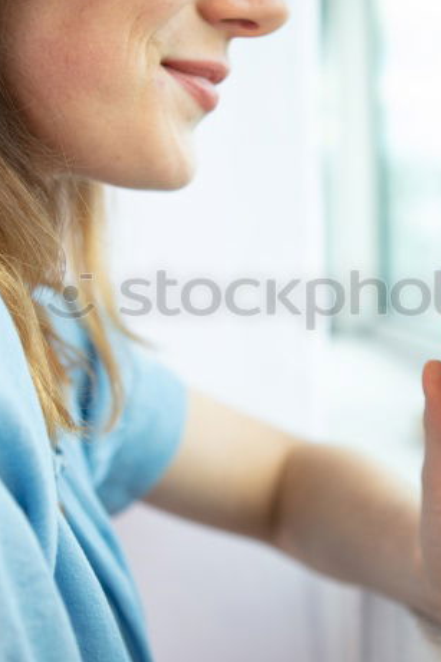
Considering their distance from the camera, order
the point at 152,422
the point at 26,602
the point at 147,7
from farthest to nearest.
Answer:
the point at 152,422 → the point at 147,7 → the point at 26,602

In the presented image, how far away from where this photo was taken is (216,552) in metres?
1.20

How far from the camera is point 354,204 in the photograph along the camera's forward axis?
8.23 ft

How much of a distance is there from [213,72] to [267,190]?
435 millimetres

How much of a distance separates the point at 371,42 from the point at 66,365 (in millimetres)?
1882

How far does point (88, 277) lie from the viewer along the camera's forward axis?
89 cm

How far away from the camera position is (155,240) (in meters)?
1.14

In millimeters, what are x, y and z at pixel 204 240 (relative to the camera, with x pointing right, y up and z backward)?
(-19, 114, -1146)

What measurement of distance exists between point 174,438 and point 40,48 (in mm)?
412

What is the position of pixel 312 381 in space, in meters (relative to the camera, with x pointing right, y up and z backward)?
(0.12, -0.06, -1.18)

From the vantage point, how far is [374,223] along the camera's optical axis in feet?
8.17

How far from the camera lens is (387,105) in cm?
227

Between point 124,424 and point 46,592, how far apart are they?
45cm

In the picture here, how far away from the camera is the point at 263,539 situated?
0.96 metres

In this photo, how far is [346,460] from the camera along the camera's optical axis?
0.88 meters

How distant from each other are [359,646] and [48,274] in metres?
0.66

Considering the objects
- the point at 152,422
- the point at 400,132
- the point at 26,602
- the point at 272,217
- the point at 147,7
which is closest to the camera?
the point at 26,602

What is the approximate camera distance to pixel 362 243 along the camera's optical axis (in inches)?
98.9

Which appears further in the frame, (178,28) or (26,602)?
(178,28)

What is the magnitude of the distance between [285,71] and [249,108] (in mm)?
63

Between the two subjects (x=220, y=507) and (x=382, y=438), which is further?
(x=382, y=438)

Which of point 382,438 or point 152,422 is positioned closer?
point 152,422

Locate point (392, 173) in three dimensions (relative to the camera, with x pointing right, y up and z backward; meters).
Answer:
(0.43, 0.40, -2.25)
